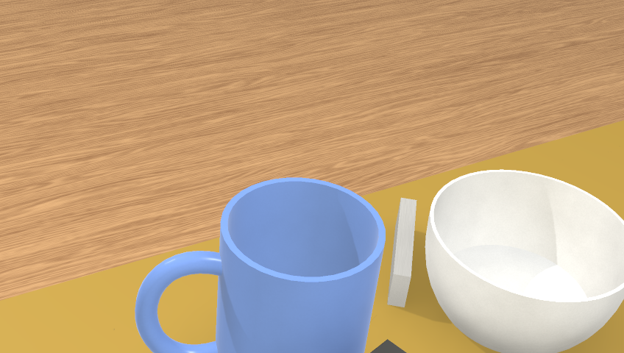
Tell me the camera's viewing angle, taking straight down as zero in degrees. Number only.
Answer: 55
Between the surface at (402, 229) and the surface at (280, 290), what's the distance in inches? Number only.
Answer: 6
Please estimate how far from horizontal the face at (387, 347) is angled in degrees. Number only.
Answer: 0
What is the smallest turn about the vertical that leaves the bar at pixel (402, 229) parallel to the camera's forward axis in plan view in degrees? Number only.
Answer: 4
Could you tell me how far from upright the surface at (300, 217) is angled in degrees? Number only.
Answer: 0
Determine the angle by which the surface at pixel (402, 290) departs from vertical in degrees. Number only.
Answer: 0
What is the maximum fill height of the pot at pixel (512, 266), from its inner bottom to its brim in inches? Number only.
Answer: 2
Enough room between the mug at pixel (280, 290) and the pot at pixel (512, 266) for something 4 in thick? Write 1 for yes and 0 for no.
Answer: 0
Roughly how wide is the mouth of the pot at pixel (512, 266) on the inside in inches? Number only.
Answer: 4
